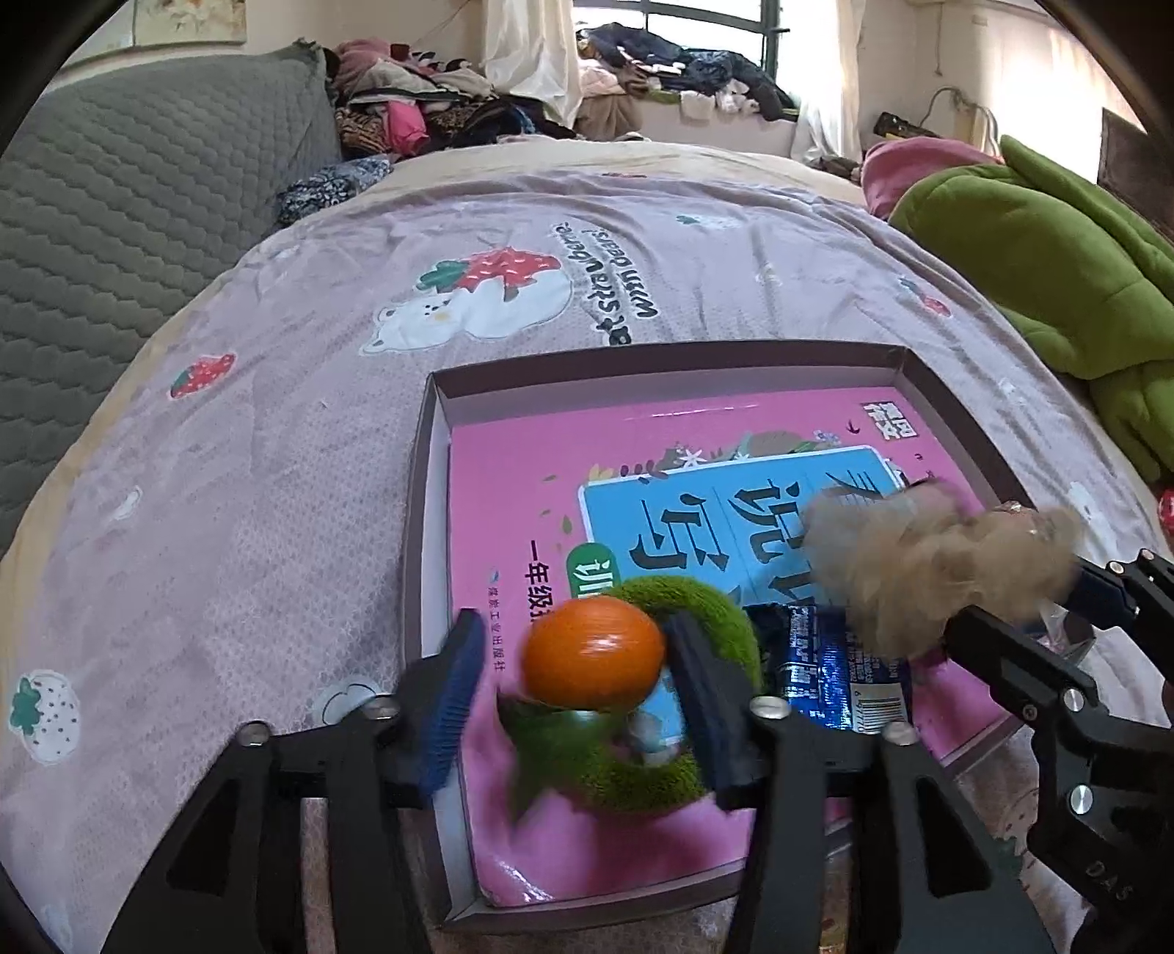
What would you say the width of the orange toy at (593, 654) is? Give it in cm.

3.4

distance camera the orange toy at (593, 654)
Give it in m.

0.100

